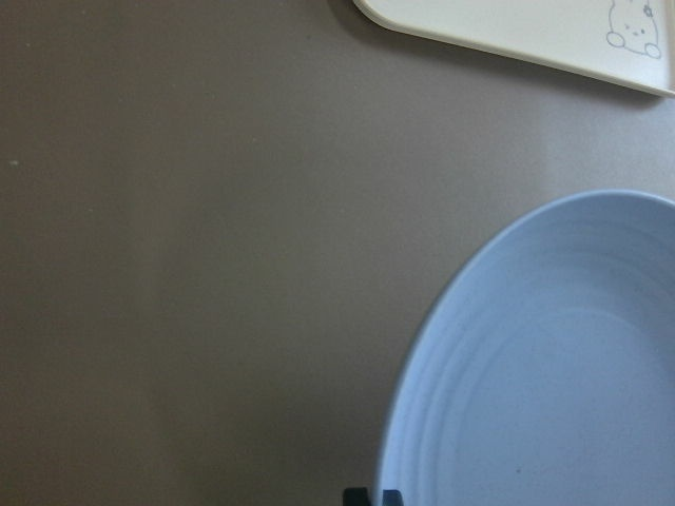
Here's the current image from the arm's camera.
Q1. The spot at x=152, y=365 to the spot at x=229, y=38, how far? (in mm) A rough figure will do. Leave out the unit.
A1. 171

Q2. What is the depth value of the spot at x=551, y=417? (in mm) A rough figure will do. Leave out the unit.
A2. 194

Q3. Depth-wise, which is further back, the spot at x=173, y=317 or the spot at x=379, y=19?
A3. spot at x=379, y=19

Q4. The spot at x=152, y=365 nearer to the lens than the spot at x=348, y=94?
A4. Yes

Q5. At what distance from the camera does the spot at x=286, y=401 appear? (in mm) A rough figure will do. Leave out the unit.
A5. 246

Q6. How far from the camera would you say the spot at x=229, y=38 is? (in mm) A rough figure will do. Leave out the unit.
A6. 258

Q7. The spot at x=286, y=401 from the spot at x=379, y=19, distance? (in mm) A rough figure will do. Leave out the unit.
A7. 220

